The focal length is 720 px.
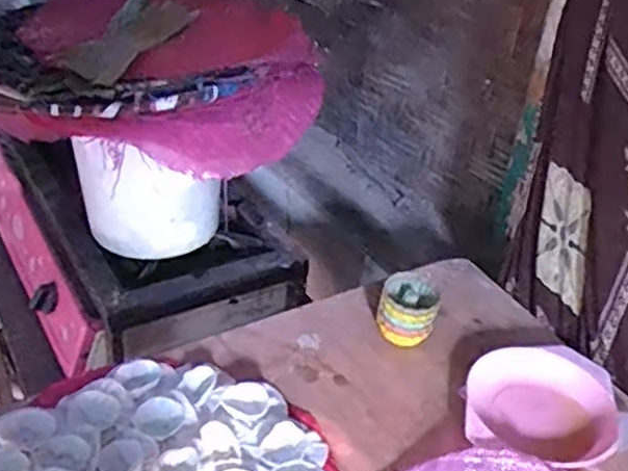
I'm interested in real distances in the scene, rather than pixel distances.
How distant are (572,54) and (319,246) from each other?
0.709 m

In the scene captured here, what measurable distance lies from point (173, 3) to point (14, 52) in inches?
9.30

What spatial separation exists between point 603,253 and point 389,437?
0.312m

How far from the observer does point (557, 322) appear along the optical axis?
86.3 cm

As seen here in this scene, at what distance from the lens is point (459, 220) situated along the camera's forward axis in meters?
1.199

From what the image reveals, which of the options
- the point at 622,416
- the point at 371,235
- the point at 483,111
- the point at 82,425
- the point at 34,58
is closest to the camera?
the point at 82,425

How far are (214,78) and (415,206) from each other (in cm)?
51.8

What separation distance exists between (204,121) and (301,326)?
25.5 cm

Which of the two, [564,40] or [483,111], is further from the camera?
[483,111]

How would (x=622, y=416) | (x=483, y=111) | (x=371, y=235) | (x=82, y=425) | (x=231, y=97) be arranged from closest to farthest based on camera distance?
(x=82, y=425) → (x=622, y=416) → (x=231, y=97) → (x=483, y=111) → (x=371, y=235)

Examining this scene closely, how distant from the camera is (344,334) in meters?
0.817

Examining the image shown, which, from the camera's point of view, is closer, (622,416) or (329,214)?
(622,416)

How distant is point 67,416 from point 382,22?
2.961ft

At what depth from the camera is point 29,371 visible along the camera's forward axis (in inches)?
40.18

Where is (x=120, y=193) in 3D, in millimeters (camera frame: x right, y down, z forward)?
(-261, -56, 956)

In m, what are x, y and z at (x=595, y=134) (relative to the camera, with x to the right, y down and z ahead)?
(0.293, -0.105, 0.764)

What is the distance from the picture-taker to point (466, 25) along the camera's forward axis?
1.114 meters

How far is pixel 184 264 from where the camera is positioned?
1069 mm

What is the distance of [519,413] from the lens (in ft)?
2.459

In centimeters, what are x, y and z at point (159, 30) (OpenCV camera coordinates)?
(-21.3, -28.3, 98.7)

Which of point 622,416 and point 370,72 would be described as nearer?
point 622,416

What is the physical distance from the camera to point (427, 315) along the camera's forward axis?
0.780 metres

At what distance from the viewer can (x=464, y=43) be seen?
1.130 metres
